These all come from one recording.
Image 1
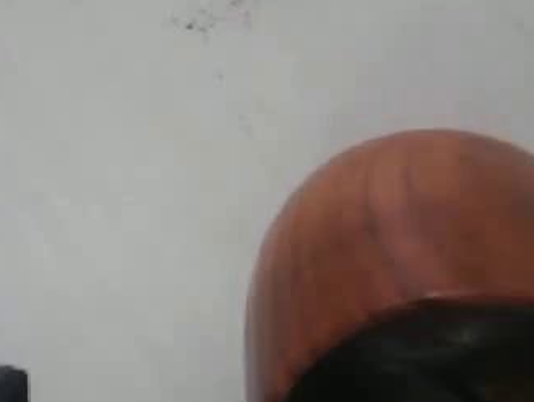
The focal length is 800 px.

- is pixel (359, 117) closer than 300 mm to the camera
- Yes
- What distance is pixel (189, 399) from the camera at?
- Approx. 218 mm
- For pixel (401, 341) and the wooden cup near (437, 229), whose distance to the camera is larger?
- Pixel (401, 341)
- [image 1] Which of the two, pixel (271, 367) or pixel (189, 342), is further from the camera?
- Pixel (189, 342)
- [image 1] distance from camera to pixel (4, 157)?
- Approx. 194 mm
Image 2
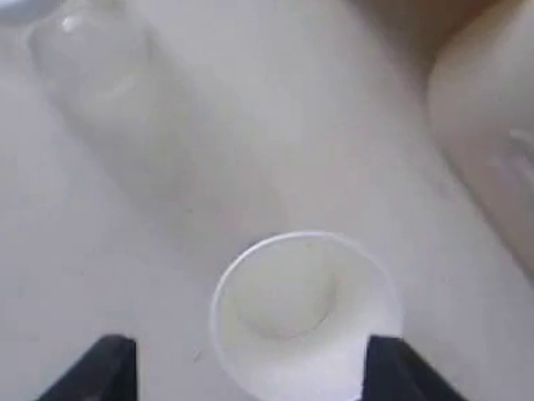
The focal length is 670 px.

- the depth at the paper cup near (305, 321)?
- Approx. 343 mm
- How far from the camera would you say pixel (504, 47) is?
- Approx. 230 mm
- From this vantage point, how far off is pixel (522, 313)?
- Approx. 357 mm
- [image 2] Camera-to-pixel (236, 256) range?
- Approx. 342 mm
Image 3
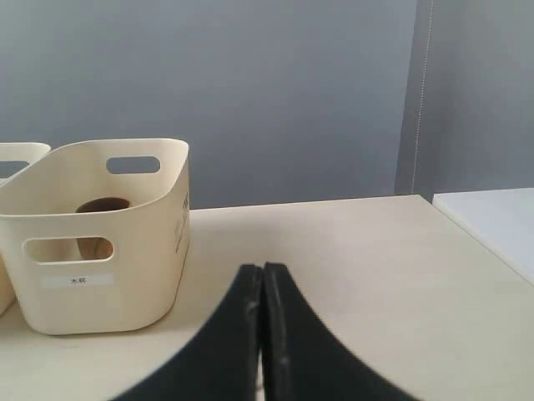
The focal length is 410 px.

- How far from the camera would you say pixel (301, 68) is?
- Approx. 882 mm
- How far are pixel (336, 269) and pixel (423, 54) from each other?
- Approx. 571 mm
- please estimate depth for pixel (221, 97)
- Approx. 889 mm
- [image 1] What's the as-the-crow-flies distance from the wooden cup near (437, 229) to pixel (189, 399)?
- Approx. 115 mm
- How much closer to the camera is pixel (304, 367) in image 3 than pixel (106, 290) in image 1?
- 138 mm
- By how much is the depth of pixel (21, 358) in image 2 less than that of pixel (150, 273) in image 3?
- 71 mm
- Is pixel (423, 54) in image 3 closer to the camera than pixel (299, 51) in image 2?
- No
